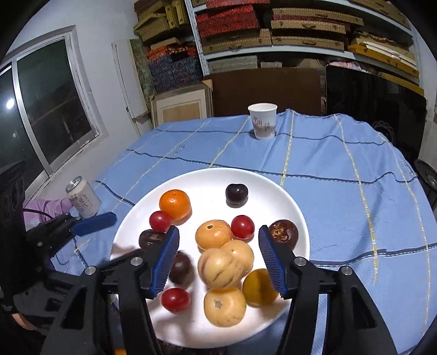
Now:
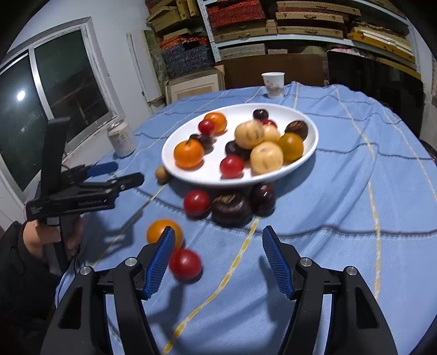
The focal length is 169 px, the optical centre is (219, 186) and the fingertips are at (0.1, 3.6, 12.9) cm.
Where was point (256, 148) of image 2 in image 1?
[211, 298]
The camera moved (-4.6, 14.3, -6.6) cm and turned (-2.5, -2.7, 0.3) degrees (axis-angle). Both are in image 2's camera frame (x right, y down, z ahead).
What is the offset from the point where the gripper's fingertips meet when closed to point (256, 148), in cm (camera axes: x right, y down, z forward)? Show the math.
Same point in image 1: (211, 298)
Lens distortion: too large to triangulate
Estimated depth ≈ 20.2 cm
Right of the camera ≈ 4.6 cm
Down from the camera ≈ -4.7 cm
From the fingertips = (right, down, depth) - fingertips = (4.6, -4.7, 20.2) - (0.1, 3.6, 12.9) = (4.5, -8.3, 7.3) cm
Would the fingertips close on that exact spot? no
